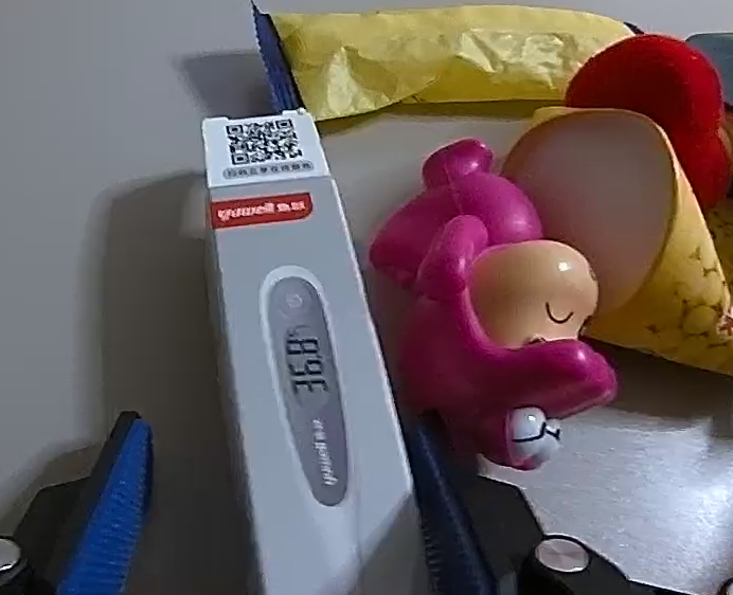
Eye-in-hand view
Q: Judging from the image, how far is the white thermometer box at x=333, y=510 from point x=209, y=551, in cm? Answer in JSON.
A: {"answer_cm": 3.3}
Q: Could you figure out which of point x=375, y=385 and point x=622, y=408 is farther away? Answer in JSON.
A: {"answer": "point x=622, y=408"}
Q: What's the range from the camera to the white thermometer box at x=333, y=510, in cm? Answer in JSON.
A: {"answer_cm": 9.4}
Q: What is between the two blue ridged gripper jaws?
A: A thermometer box
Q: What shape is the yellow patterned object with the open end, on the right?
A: It is shaped like a cone.
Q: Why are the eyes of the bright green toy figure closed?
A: The toy figure is pink, not green.
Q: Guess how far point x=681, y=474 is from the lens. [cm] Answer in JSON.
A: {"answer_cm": 13.6}
